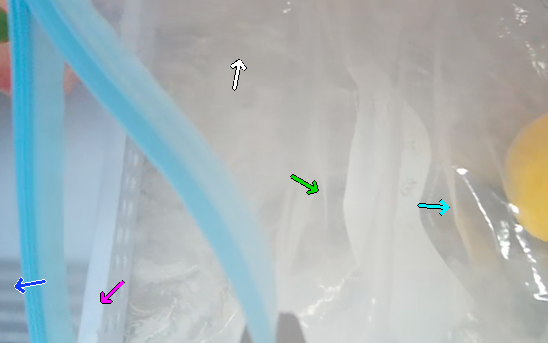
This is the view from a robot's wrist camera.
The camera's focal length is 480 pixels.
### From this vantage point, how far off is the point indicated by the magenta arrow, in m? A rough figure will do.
It's roughly 0.25 m from the lens.

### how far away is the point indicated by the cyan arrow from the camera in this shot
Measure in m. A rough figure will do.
The camera is 0.32 m from the point indicated by the cyan arrow.

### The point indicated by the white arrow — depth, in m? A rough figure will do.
Somewhere near 0.35 m.

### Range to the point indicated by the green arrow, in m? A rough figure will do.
Depth: 0.33 m.

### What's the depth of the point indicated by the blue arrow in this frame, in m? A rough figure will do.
It's 0.34 m away.

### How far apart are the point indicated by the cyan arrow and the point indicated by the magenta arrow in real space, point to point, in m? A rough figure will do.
I get 0.21 m.

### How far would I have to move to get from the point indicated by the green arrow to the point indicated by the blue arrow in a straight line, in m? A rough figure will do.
0.21 m

